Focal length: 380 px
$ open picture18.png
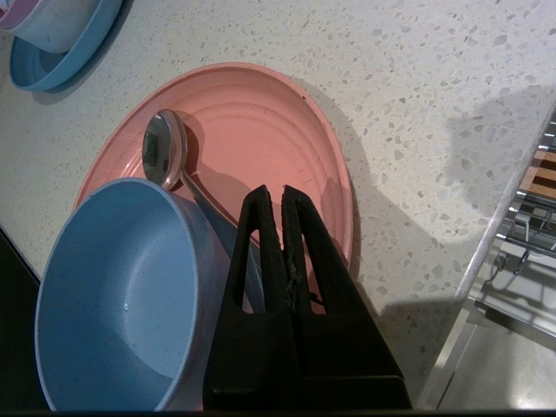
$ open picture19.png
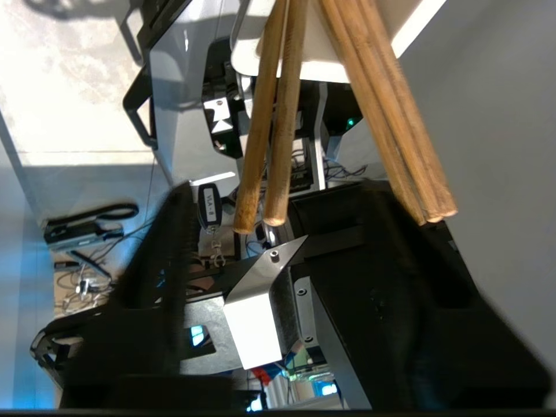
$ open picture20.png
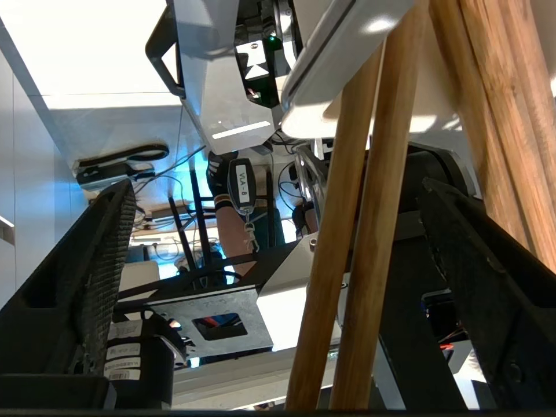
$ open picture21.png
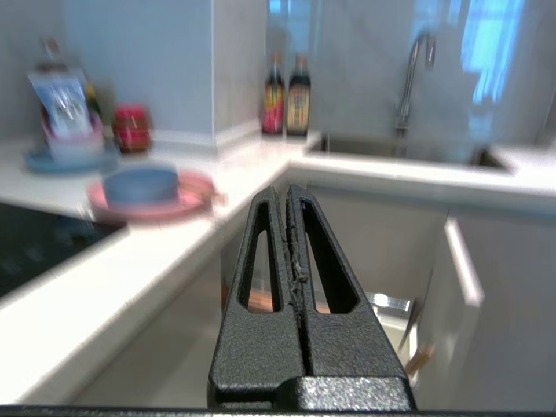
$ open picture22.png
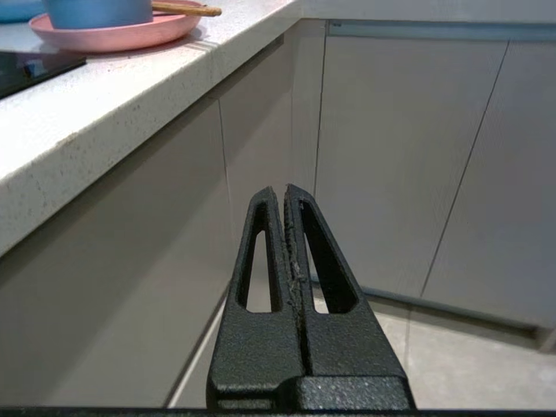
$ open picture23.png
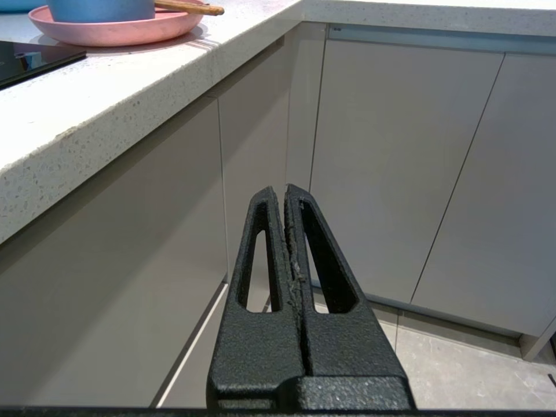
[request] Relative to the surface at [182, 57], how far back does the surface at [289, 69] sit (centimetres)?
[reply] 40 centimetres
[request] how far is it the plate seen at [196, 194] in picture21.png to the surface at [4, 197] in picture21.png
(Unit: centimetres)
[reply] 34 centimetres
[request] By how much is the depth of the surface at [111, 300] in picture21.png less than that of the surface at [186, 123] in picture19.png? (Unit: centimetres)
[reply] 26 centimetres
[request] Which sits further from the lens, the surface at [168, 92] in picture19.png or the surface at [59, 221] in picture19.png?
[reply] the surface at [59, 221] in picture19.png
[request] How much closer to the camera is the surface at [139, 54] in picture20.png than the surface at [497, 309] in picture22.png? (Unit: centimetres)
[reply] 20 centimetres
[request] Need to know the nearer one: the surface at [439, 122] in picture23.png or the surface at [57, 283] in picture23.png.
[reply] the surface at [57, 283] in picture23.png
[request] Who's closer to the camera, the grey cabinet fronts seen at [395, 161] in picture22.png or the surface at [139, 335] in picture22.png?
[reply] the surface at [139, 335] in picture22.png
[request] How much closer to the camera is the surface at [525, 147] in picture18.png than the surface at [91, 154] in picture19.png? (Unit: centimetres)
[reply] 81 centimetres
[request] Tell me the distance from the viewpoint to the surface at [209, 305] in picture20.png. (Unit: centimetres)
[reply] 37 centimetres
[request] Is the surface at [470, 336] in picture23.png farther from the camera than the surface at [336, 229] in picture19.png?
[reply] yes
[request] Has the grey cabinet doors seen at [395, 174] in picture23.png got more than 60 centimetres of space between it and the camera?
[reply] yes
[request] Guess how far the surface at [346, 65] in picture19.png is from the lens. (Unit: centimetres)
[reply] 16 centimetres
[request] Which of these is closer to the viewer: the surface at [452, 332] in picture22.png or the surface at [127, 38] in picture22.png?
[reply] the surface at [127, 38] in picture22.png
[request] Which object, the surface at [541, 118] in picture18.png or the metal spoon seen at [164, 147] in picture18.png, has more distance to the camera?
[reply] the metal spoon seen at [164, 147] in picture18.png
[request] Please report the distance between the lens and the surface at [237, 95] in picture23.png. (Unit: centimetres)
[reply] 55 centimetres
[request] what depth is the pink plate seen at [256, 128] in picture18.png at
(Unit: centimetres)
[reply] 22 centimetres
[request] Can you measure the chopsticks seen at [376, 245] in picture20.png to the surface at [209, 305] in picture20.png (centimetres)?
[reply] 32 centimetres
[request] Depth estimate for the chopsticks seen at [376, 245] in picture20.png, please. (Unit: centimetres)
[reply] 8 centimetres
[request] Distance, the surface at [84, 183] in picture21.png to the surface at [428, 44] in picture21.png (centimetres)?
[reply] 113 centimetres
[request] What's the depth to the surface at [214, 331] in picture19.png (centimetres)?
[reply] 41 centimetres
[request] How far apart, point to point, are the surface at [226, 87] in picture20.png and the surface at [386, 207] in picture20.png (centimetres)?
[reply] 55 centimetres
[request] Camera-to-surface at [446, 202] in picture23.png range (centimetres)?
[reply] 88 centimetres
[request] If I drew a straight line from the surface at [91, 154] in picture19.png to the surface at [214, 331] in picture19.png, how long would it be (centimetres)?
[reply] 75 centimetres
